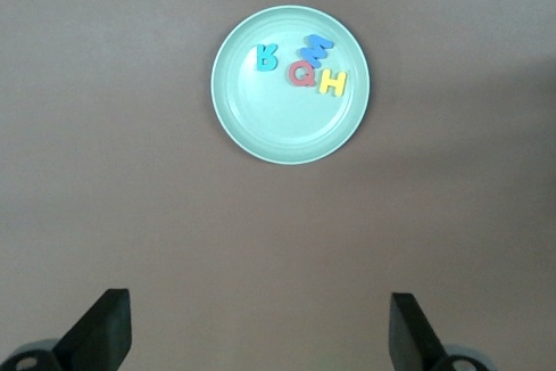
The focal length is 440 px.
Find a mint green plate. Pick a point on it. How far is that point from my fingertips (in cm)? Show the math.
Where the fingertips would meet: pixel (261, 314), depth ≈ 16.4 cm
Mint green plate: pixel (287, 123), depth ≈ 58.7 cm
Forward = object depth - fingertip depth = 58.7 - 16.4 = 42.3 cm
Right of the fingertips ≈ 0.8 cm
Down from the fingertips ≈ -9.5 cm
Distance = √(forward² + right² + down²) = √(42.3² + 0.8² + (-9.5)²) = 43.4 cm
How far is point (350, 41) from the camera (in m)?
0.548
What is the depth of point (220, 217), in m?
0.623
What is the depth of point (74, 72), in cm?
58.2
